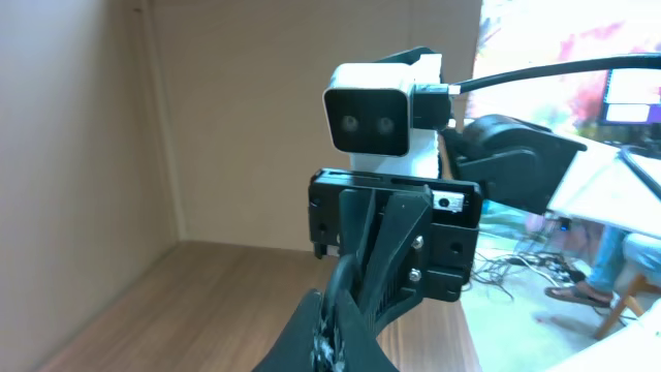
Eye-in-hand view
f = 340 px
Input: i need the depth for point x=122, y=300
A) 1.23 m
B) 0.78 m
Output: B
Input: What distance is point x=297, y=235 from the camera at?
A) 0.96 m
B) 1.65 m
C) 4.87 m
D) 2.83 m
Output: A
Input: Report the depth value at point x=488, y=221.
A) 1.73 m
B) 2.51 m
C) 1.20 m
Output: B
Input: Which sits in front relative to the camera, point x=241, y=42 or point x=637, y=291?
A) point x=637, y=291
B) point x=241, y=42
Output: B
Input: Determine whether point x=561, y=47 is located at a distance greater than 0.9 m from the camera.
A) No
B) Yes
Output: B
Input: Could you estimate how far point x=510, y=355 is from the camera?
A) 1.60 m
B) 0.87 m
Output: A
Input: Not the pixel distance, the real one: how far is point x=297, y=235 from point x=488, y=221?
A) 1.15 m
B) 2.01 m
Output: B
